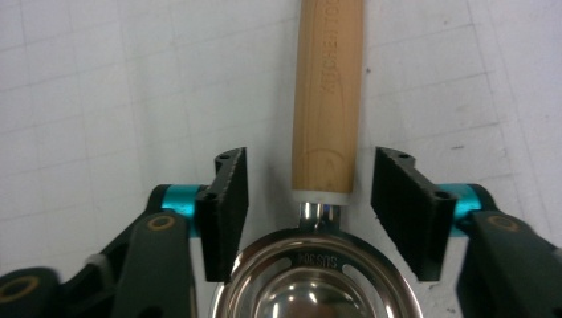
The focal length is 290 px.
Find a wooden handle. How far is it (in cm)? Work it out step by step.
Location: (330, 32)
Edge pixels: (296, 99), (358, 103)
Span in the image = √((358 − 296)² + (103 − 99)²) = 62 px
Actual span ≈ 2.1 cm
Distance = focal length × actual span / span in the image = 290 × 2.1 / 62 = 9.8 cm
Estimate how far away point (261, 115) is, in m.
0.117
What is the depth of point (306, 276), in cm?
8.5
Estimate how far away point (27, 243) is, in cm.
12.7
